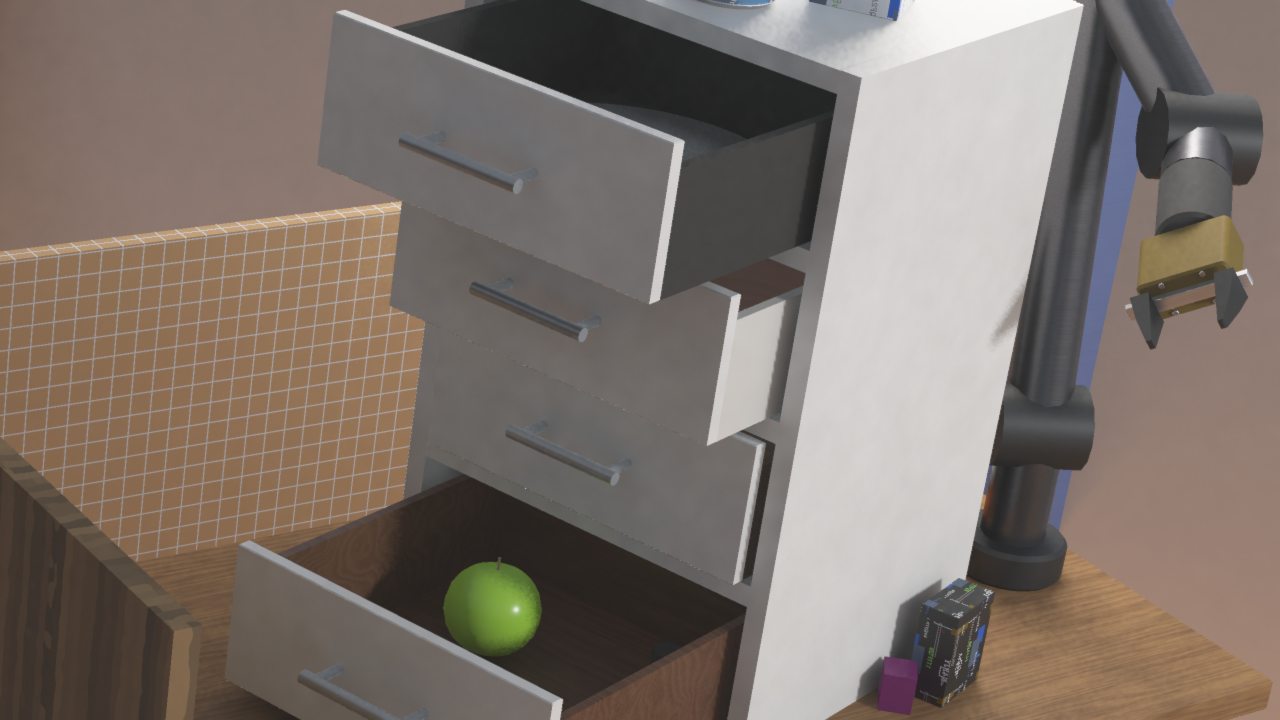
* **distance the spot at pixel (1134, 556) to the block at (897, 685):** 2.25 metres
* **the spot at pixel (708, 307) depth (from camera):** 2.26 metres
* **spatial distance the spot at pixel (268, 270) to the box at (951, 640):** 0.77 metres
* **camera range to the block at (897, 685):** 2.57 metres
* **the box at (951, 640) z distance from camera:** 2.58 metres
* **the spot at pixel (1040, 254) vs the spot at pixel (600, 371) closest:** The spot at pixel (600, 371)
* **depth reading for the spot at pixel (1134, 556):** 4.75 metres
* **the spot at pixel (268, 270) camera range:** 2.96 metres
